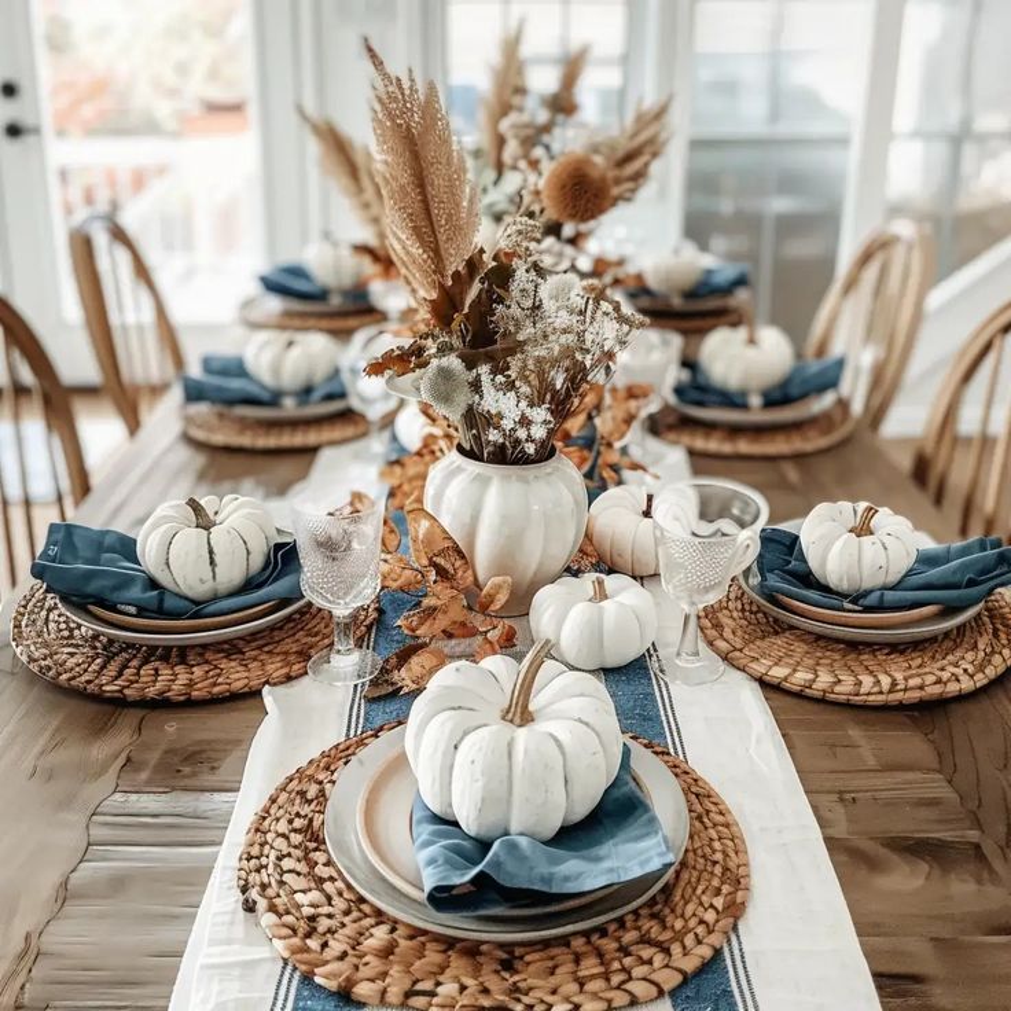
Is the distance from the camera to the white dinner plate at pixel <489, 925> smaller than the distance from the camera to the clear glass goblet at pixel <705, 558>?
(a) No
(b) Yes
(b) Yes
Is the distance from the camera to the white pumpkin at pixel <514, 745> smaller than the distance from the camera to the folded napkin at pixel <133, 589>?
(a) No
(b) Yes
(b) Yes
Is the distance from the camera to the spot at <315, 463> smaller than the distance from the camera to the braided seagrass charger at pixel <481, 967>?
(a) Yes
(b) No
(b) No
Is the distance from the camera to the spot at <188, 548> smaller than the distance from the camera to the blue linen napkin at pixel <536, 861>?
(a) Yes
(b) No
(b) No
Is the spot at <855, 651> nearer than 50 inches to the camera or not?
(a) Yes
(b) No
(b) No
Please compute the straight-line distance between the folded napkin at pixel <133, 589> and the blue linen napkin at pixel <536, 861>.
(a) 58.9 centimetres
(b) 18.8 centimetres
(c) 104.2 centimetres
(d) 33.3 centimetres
(a) 58.9 centimetres
